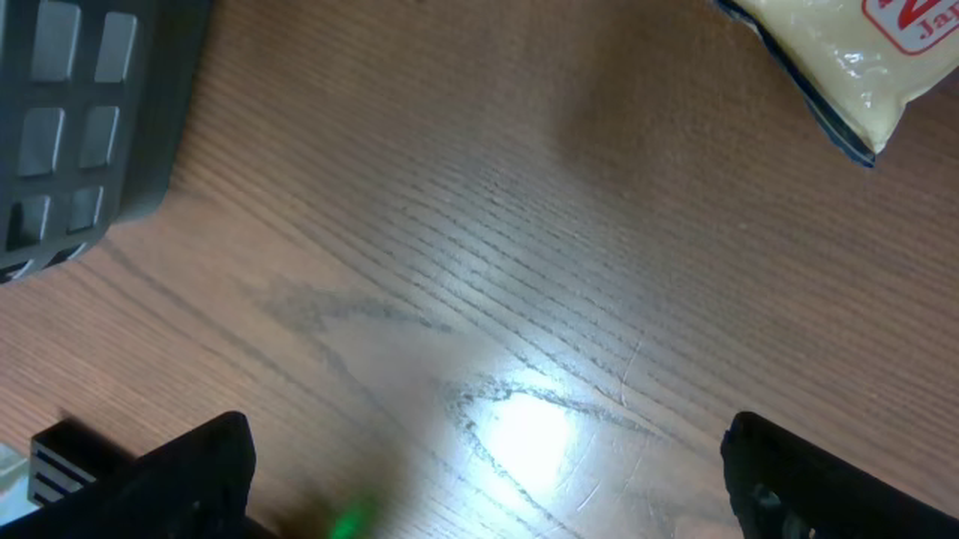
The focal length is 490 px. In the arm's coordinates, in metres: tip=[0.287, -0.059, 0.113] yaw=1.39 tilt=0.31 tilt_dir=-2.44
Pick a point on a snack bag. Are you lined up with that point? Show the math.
Snack bag: pixel (866, 51)
Where the gripper would land: (548, 277)
Gap right in the image ≈ 0.087 m
Gap up in the image ≈ 0.082 m
Image right, in the arm's axes = (cos(yaw), sin(yaw)) = (cos(1.39), sin(1.39)) = (0.180, 0.984)
Image up, in the arm's axes = (-sin(yaw), cos(yaw)) = (-0.984, 0.180)
Move = gap right * image right + gap up * image up = 0.087 * (0.180, 0.984) + 0.082 * (-0.984, 0.180) = (-0.065, 0.100) m
New position = tip + move = (0.287, -0.059) + (-0.065, 0.100) = (0.222, 0.041) m
Length of the move = sqrt((-0.065)^2 + 0.100^2) = 0.119 m
Lined up (within 0.02 m)? 0.119 >= 0.02, so no
